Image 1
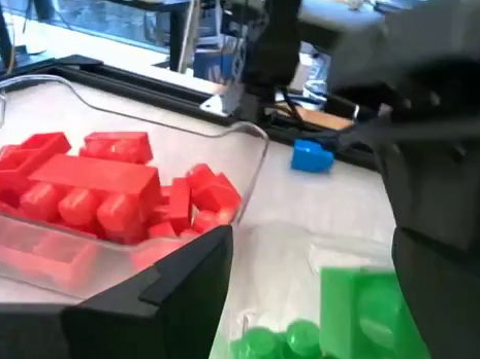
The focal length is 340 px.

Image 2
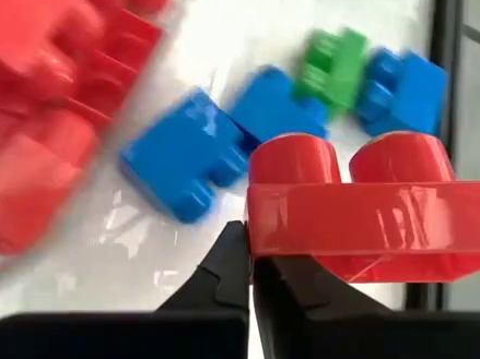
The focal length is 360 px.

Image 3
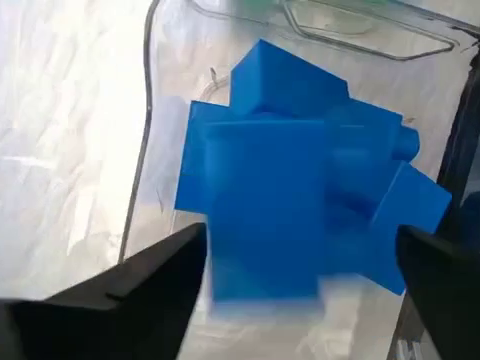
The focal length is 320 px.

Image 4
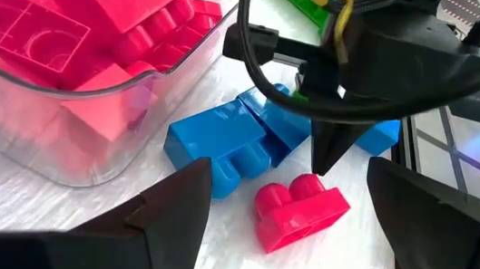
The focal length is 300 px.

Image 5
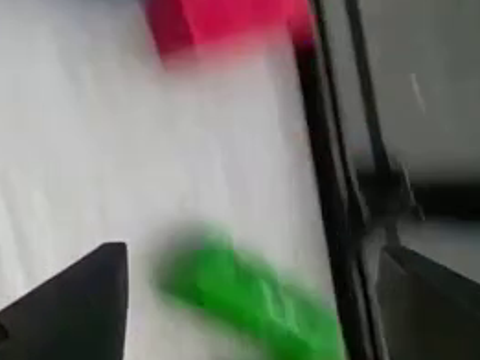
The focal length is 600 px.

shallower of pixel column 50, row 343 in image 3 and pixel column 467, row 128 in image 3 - Pixel column 50, row 343 in image 3
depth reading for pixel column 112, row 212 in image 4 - 0.067 meters
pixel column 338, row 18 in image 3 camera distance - 0.227 meters
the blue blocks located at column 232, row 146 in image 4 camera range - 0.220 meters
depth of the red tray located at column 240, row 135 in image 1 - 0.543 meters
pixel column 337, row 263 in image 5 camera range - 0.411 meters
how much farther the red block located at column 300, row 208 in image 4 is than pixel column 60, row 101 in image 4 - 0.076 meters
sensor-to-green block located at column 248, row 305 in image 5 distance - 0.325 meters
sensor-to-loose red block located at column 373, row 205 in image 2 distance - 0.092 meters
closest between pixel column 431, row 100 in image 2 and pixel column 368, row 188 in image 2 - Pixel column 368, row 188 in image 2
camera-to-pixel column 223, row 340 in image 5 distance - 0.351 meters
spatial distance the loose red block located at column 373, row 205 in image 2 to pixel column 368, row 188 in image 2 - 0.005 meters
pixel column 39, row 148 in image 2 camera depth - 0.157 meters
